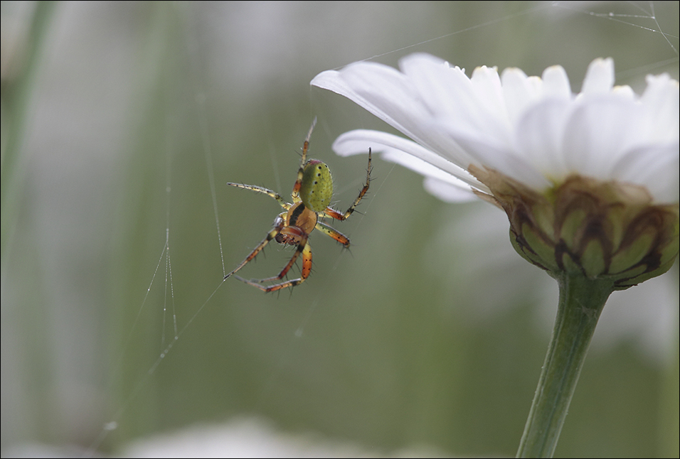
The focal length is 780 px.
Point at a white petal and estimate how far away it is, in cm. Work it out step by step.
Location: (391, 104)
Opposite edges: (326, 71), (469, 158)
Apparent size = sqrt((469 - 326)^2 + (158 - 71)^2) = 167 px
Actual size ≈ 1.3 cm
Distance = focal length * actual size / apparent size = 780 * 1.3 / 167 = 6.1 cm
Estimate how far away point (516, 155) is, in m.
0.058
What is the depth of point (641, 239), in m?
0.062
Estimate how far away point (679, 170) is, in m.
0.057
